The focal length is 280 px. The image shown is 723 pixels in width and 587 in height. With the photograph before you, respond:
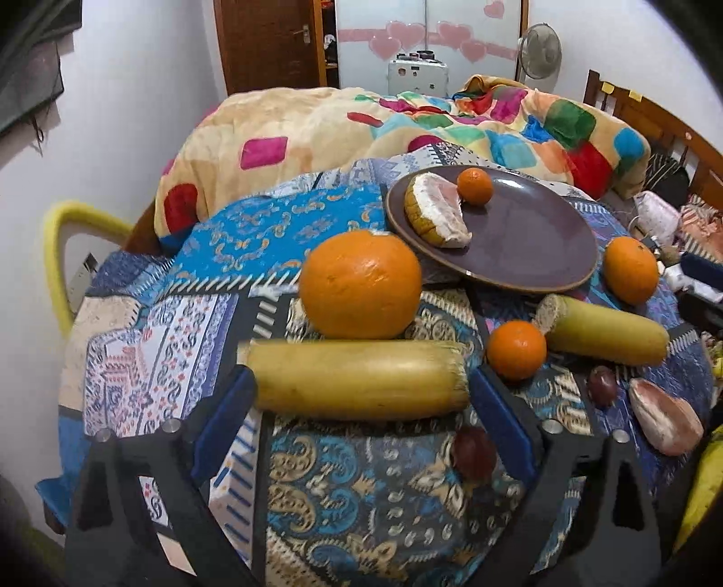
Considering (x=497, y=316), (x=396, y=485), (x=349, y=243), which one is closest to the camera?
(x=396, y=485)

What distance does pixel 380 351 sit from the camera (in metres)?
0.121

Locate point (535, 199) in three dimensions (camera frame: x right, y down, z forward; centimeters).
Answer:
(18.4, -9.7, 24.3)

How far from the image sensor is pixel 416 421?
0.410 ft

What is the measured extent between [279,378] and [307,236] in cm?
14.2

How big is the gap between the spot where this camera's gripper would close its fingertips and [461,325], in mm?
70

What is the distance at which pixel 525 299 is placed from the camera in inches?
6.74

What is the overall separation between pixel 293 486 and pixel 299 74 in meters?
2.684

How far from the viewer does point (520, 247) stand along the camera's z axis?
0.201 metres

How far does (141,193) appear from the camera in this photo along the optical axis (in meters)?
1.049

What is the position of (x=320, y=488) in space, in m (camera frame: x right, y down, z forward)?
(-0.020, 0.091, 0.104)

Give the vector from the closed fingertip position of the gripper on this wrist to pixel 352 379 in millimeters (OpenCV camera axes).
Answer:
(-4, 2, -17)

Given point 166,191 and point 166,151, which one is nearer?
point 166,191

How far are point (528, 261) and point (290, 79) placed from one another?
8.543 feet

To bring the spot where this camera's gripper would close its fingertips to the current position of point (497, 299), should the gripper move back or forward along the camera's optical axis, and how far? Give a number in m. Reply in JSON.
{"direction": "forward", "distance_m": 0.043}

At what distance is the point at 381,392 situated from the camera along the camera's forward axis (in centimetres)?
11.1

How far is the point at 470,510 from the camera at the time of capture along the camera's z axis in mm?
89

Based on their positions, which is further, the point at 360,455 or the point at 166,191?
the point at 166,191

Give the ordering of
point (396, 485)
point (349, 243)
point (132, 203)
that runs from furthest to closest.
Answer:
point (132, 203) → point (349, 243) → point (396, 485)

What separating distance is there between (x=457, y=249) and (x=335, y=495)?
17.8cm

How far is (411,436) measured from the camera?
0.120 meters

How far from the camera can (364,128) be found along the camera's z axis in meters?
0.484

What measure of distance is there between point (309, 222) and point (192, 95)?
224.6 cm

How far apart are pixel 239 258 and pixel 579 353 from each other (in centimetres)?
25.9

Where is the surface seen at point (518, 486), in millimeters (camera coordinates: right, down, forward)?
(75, 94, 93)

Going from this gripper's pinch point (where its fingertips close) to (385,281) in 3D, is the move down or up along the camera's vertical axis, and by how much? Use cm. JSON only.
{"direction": "up", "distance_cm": 3.9}

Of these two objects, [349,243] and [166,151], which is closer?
[349,243]
